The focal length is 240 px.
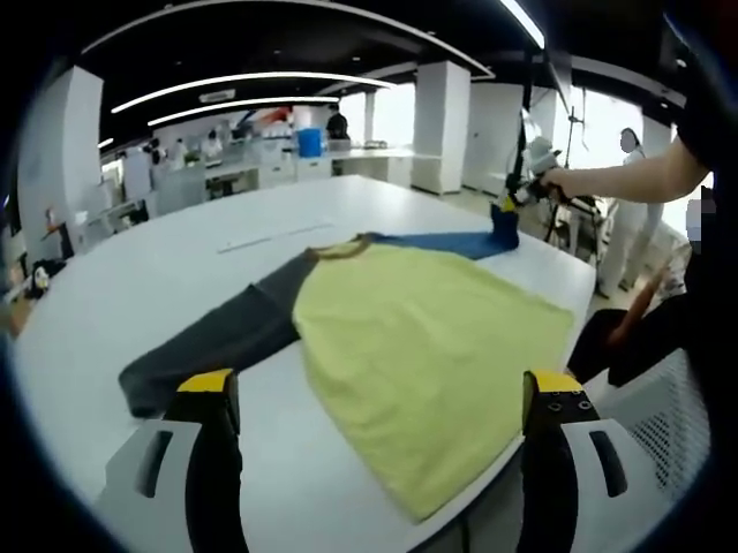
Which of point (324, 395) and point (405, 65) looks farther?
point (405, 65)

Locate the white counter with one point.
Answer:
[162, 265]

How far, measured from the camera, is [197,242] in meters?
0.49

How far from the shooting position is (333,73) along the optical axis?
436.2 cm

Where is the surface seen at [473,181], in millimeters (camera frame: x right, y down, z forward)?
(2036, -1926, 4770)

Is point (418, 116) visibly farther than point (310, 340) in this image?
Yes

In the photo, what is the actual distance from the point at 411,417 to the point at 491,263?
355 millimetres

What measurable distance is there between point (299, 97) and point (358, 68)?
1.97 m

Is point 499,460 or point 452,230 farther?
point 452,230

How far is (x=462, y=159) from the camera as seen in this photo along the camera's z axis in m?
4.34

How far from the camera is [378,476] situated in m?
0.14

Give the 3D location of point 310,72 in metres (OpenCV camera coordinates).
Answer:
(-1.556, -4.546, 4.074)

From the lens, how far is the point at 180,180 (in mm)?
1263

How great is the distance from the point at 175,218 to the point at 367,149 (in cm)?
410.9

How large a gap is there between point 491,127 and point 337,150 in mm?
3203

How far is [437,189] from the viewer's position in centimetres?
424.3

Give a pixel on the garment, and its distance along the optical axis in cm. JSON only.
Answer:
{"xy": [427, 357], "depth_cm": 24.9}

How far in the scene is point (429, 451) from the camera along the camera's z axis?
0.16 m

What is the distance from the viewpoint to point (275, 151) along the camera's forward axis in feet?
6.68
